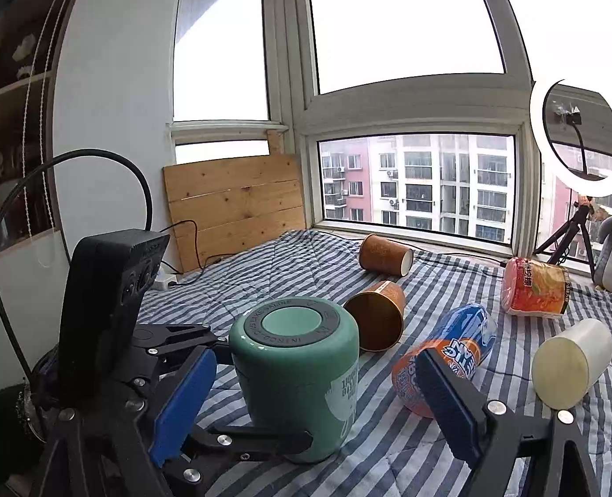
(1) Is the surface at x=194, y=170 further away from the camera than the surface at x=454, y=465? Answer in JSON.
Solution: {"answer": true}
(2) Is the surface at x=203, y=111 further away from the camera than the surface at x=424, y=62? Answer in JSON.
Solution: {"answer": true}
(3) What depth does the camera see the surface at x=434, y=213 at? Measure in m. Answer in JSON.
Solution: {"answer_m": 0.726}
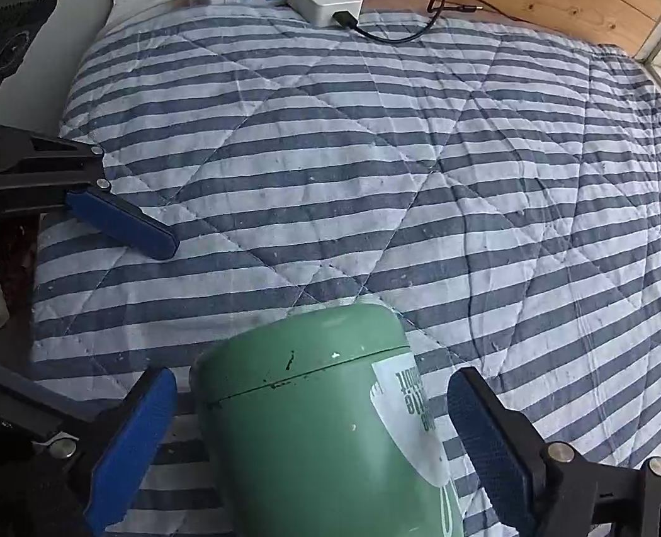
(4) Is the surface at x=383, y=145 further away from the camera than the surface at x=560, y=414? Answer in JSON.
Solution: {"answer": true}
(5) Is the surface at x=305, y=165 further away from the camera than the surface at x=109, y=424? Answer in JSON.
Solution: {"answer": true}
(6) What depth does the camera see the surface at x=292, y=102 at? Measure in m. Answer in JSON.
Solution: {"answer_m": 0.228}
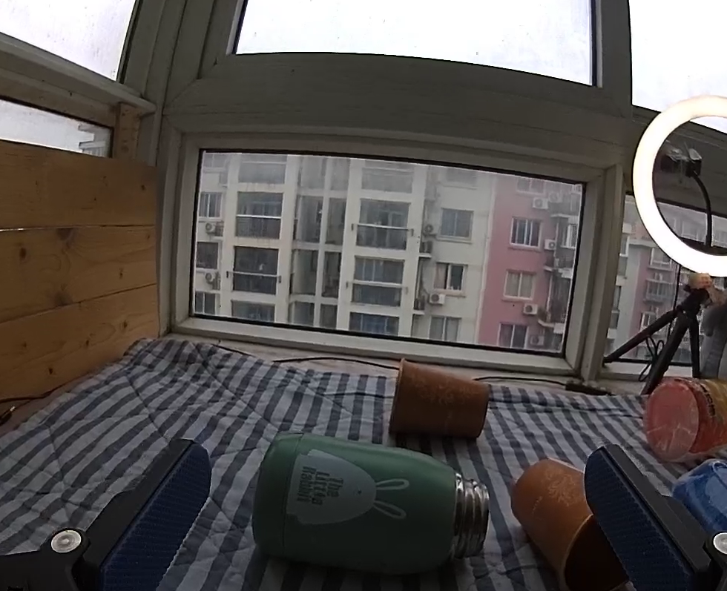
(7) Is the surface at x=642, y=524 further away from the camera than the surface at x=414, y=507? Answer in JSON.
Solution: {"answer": false}
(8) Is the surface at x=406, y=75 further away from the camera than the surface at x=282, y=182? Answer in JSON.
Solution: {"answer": false}
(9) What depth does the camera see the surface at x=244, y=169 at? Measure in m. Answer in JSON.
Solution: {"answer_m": 0.736}
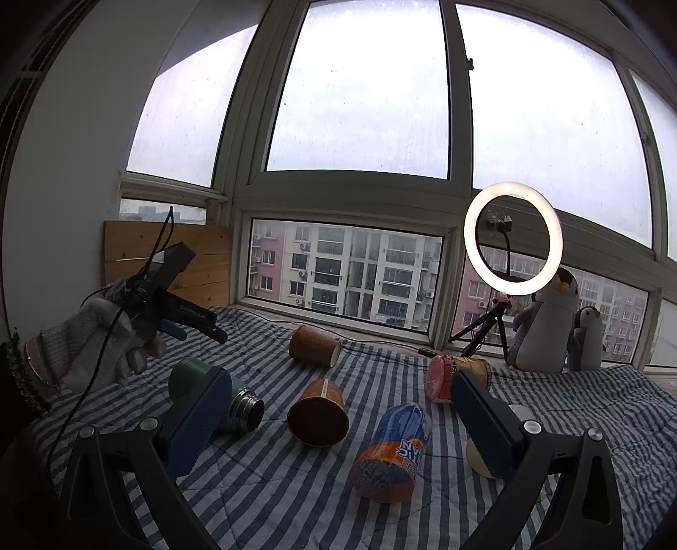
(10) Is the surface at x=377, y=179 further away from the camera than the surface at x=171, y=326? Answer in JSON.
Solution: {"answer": true}
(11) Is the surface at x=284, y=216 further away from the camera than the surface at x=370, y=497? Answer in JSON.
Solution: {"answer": true}
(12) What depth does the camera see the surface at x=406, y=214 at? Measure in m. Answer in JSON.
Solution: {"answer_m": 0.669}
